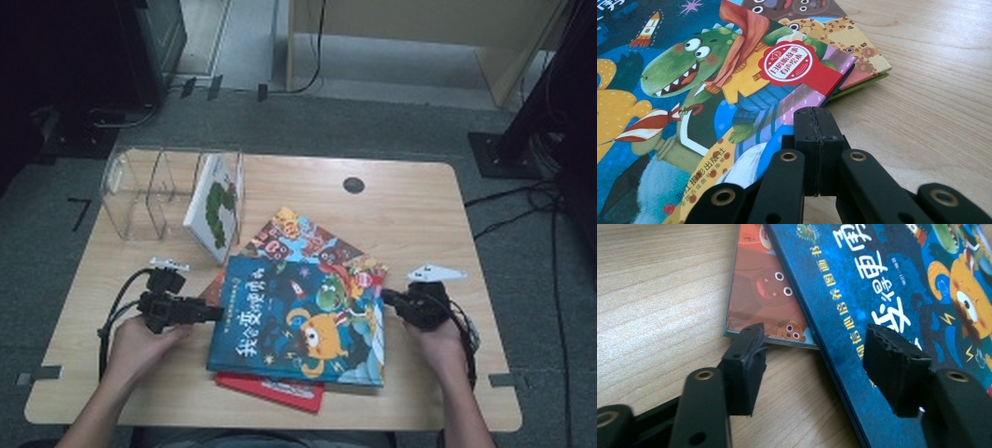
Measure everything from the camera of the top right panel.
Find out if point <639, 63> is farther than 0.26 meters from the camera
No.
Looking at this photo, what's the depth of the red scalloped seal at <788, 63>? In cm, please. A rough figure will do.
The red scalloped seal at <788, 63> sits about 11 centimeters away.
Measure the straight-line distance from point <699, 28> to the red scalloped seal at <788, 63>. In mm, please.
Around 88 millimeters.
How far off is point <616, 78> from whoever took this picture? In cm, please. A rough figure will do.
The depth is 13 centimeters.
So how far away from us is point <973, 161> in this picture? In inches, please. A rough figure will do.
It's about 4 inches away.
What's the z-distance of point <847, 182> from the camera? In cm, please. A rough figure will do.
I'd say 6 centimeters.
